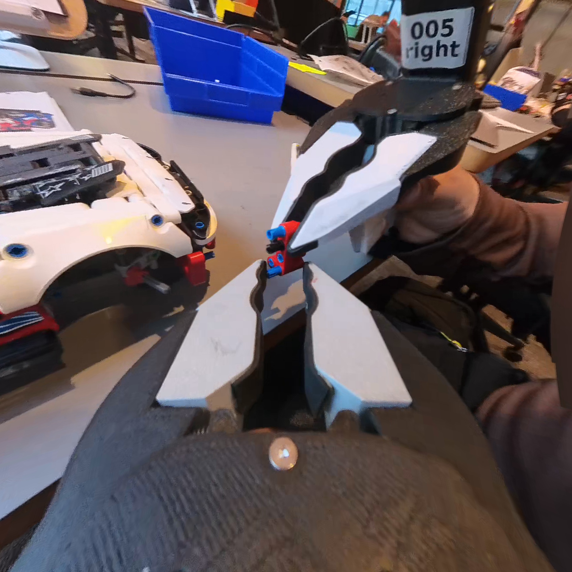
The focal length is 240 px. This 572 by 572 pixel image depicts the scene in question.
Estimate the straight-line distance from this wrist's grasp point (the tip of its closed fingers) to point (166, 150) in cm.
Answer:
27.6

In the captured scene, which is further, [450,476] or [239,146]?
[239,146]

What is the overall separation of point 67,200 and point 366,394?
0.150m

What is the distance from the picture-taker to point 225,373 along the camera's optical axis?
0.070 metres

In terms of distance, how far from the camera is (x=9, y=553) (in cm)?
10.9

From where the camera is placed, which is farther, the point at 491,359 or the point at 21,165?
the point at 491,359

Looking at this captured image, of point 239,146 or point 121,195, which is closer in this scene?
point 121,195

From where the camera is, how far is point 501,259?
0.251 meters

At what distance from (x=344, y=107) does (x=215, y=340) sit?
7.13 inches

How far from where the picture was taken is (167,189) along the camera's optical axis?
13.2cm

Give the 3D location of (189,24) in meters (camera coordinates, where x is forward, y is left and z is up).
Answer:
(0.525, 0.211, 0.571)

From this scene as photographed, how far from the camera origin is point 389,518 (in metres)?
0.042

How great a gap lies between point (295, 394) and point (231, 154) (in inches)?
13.14

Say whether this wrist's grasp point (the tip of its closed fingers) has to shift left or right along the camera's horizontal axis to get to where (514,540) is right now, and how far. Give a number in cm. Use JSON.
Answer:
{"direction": "right", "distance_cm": 4.0}

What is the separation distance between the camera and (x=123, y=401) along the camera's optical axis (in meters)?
0.063

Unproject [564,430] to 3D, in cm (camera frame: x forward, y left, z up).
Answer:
(17.6, -20.4, -10.6)

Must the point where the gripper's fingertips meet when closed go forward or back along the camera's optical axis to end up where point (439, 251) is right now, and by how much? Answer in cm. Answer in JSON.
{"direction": "forward", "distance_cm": 8.7}

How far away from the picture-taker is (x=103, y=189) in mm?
120

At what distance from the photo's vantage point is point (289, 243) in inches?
4.65

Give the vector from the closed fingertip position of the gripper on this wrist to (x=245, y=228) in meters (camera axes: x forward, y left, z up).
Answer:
(0.088, 0.040, 0.043)

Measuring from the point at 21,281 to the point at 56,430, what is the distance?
0.235ft

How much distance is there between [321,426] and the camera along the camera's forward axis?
0.163 meters

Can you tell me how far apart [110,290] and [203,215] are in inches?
3.35

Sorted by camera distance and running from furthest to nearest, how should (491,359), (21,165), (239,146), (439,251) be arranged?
(239,146)
(491,359)
(439,251)
(21,165)

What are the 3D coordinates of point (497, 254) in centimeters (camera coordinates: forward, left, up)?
(25.1, -22.1, 3.3)

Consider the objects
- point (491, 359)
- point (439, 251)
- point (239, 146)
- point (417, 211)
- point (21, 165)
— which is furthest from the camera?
point (239, 146)

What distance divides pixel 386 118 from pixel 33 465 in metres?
0.249
